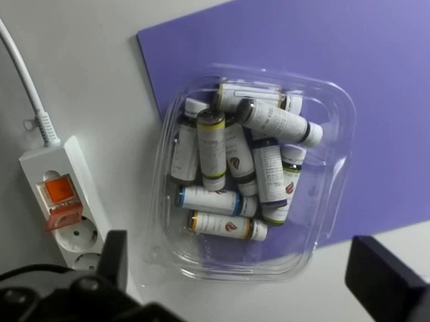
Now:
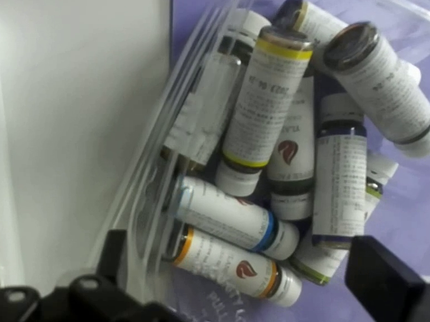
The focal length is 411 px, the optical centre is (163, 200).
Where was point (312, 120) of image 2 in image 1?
[245, 143]
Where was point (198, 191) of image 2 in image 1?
[192, 193]
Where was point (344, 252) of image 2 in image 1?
[286, 206]
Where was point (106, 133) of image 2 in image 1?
[142, 173]
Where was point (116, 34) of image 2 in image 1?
[133, 125]
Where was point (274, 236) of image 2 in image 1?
[241, 206]
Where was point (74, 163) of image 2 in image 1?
[130, 191]
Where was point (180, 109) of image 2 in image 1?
[172, 155]
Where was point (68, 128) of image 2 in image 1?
[123, 175]
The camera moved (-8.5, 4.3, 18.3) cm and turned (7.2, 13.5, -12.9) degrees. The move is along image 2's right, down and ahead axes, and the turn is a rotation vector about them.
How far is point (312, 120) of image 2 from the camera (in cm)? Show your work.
In image 1: (245, 143)
Lens distortion: small
Without the rotation = (245, 143) rotated by (-7.2, -13.5, 12.9) degrees = (152, 204)
Shift in x = 152 − 312 = -160 px
Pixels from centre = 152 − 163 = -11 px
Depth = (focal length × move right − pixels from centre × move ahead) ÷ shift = (411 × (-8.5) − (-11) × 18.3) ÷ (-160) = (-3493.5 − (-201.3)) ÷ (-160) = -3292.2 ÷ (-160) = 20.6 cm
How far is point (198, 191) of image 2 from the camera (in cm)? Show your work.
In image 1: (192, 193)
Lens distortion: small
Without the rotation = (192, 193) rotated by (-7.2, -13.5, 12.9) degrees = (90, 241)
Shift in x = 90 − 198 = -108 px
Pixels from centre = 90 − 163 = -73 px
Depth = (focal length × move right − pixels from centre × move ahead) ÷ shift = (411 × (-8.5) − (-73) × 18.3) ÷ (-108) = (-3493.5 − (-1335.9)) ÷ (-108) = -2157.6 ÷ (-108) = 20.0 cm
